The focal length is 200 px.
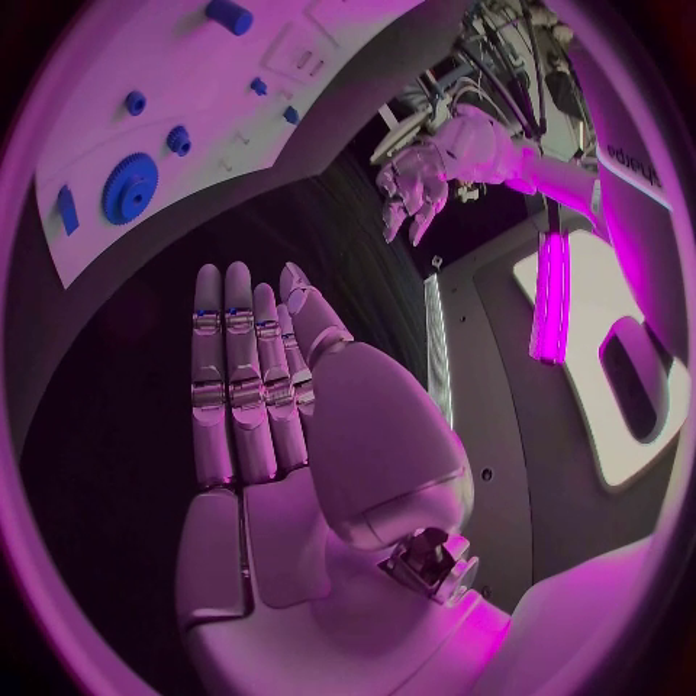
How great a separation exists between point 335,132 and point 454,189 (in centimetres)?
176.4

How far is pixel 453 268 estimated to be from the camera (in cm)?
236.3

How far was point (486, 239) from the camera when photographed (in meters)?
2.216

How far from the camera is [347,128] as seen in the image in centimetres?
44.7

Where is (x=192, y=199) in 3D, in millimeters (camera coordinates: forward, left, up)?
(204, 223, 175)

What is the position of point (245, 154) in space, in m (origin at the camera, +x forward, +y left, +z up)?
(0.229, 0.155, 0.246)

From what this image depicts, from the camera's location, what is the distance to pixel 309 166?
19.85 inches

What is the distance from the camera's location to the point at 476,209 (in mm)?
2072

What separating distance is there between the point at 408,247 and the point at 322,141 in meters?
2.367

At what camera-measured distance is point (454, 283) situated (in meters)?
2.163

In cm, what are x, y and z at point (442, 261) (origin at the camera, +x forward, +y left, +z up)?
(250.5, -144.1, 99.7)

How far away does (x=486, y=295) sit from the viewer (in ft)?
5.515

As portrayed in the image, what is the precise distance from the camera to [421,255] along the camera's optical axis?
2.517m

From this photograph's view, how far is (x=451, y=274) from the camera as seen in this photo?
7.565ft

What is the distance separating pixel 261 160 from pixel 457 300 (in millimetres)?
2197
